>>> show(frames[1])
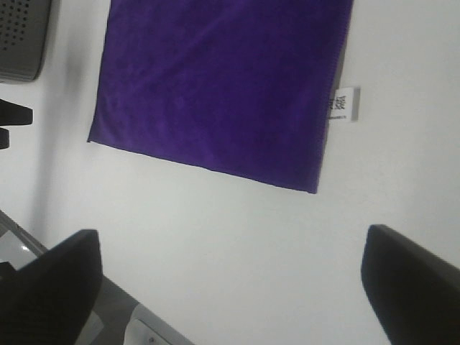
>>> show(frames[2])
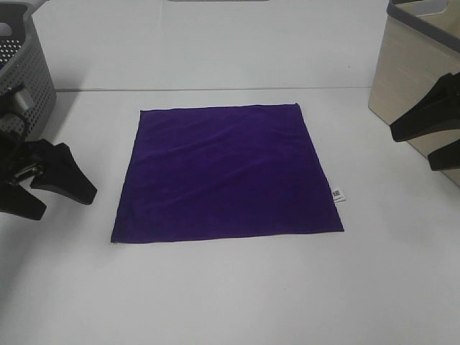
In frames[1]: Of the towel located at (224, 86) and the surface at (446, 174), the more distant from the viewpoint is the towel located at (224, 86).
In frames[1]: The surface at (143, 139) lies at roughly 41.1 cm from the camera.
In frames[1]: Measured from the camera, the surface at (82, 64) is 50.4 cm away.
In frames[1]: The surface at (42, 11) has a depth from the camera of 59.3 cm.
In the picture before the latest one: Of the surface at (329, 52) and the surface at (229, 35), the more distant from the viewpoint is the surface at (229, 35).
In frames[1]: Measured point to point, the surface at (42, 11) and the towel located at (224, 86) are 43.2 cm apart.
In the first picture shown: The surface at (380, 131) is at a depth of 24.9 cm.
